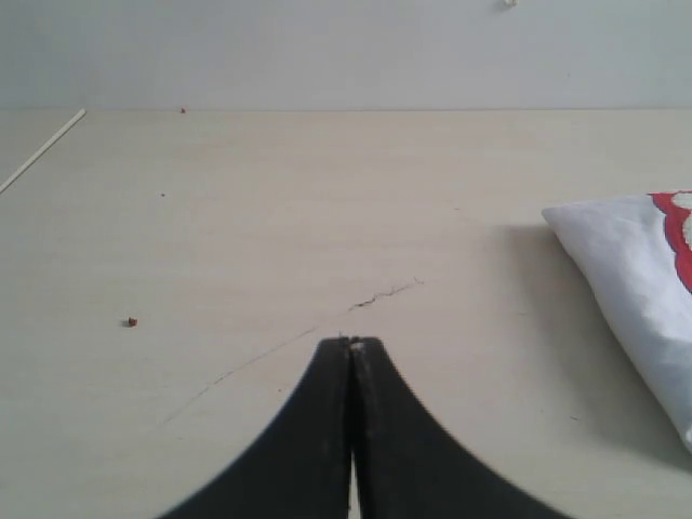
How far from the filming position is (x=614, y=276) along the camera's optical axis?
1.167 ft

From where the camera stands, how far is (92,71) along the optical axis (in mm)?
642

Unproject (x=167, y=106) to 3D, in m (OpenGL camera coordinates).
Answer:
(-0.221, 0.161, -0.669)

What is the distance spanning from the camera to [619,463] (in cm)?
27.8

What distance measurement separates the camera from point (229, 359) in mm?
343

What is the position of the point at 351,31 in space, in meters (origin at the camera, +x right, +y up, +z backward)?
(0.009, 0.231, -0.606)

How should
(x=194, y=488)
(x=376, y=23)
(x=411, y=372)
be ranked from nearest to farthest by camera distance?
(x=194, y=488) → (x=411, y=372) → (x=376, y=23)

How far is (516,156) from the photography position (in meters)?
0.562

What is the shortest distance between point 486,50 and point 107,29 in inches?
17.03

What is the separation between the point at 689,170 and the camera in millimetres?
527

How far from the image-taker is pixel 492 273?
406mm

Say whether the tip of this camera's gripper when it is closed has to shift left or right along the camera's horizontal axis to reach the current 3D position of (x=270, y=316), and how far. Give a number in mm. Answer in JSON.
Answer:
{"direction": "left", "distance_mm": 53}

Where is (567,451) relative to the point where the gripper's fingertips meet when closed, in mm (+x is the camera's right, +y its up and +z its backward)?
(116, -82, -164)

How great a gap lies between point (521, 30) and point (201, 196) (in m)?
0.400

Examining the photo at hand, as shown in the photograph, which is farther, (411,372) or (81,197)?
(81,197)

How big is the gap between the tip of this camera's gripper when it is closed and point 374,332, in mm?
242

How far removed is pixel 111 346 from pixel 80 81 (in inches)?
16.76

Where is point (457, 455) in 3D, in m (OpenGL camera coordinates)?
(0.015, -0.029, -0.072)

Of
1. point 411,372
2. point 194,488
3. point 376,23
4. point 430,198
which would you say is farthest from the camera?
point 376,23

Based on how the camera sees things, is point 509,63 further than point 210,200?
Yes

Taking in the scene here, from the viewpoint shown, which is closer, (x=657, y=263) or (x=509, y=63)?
(x=657, y=263)

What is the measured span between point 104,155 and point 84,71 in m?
0.136

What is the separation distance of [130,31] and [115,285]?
1.132 feet

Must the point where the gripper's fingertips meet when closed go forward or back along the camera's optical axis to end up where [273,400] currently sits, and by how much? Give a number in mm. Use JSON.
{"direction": "forward", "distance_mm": 196}

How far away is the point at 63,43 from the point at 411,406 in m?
0.677

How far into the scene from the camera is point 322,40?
24.12 inches

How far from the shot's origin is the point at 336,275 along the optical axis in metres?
0.408
